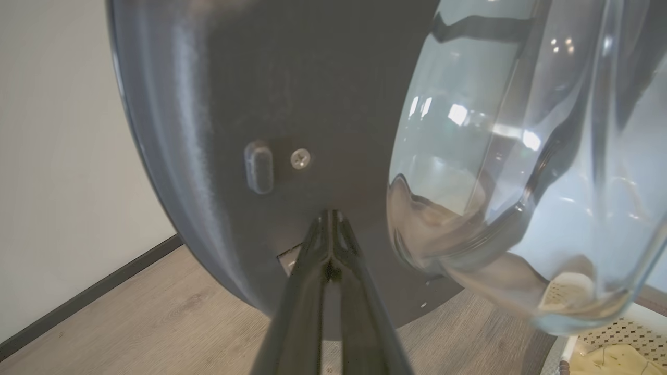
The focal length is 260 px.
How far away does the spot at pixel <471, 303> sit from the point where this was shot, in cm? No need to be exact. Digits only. 53
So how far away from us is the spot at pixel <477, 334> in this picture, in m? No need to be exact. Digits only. 0.49
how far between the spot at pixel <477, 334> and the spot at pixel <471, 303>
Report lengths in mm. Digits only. 62
